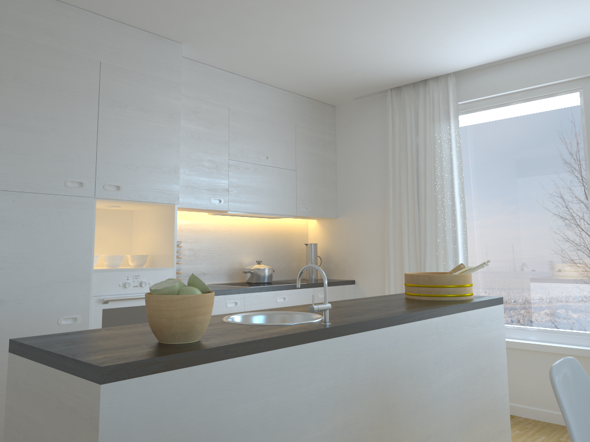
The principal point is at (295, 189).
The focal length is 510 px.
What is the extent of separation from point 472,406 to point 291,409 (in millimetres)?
1328

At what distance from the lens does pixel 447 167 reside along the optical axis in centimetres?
428

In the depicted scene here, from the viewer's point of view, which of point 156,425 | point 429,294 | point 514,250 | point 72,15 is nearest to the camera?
point 156,425

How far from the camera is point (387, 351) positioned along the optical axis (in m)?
2.02

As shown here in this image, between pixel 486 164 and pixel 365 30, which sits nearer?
pixel 365 30

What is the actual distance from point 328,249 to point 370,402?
3234 mm

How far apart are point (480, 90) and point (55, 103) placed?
3176 millimetres

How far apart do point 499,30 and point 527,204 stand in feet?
4.44

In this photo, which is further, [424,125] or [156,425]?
[424,125]

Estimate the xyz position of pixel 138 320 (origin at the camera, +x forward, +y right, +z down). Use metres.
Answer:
(3.22, -0.99, 0.84)

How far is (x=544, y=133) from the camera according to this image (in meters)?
3.91

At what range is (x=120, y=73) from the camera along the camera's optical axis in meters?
3.27

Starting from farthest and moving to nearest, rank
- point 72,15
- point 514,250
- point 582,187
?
point 514,250 > point 582,187 > point 72,15

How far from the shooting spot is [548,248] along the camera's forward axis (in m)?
3.81

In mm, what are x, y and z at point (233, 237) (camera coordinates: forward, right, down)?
(4587, -557, 437)

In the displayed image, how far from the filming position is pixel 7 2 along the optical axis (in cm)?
280

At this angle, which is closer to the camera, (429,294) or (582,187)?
(429,294)

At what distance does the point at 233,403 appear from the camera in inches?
56.8

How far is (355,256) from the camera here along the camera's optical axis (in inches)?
193

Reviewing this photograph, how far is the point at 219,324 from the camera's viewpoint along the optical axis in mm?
1857

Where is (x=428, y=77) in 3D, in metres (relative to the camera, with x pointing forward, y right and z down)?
(4.39, 1.15, -0.96)

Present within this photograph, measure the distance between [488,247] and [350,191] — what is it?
143 centimetres

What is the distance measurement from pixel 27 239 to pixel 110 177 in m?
0.61
